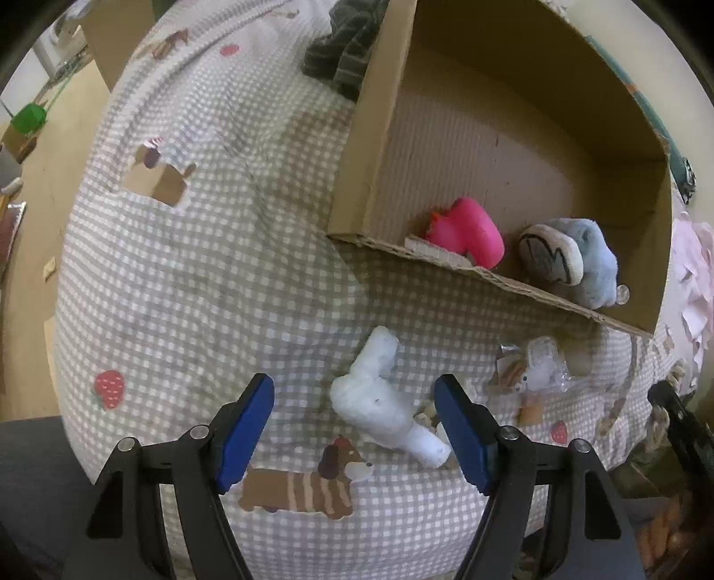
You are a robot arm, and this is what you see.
What's the camera depth reading for pixel column 520, row 426?
Answer:
I'd estimate 166 mm.
If I drew a straight line from pixel column 407, row 371 to pixel column 207, row 134, how long would it be?
Answer:
~202 mm
how far is pixel column 490, row 354 from pixel column 520, row 426 in real life
Answer:
I get 73 mm.
So is pixel column 490, row 354 further from the camera than 64 mm, would you say? Return a boolean.
Answer:
true
Say the depth of pixel column 313, row 220.
Answer:
I'd say 149 mm.
distance pixel column 313, row 220 and pixel column 406, row 380
Answer:
They're about 104 mm apart.
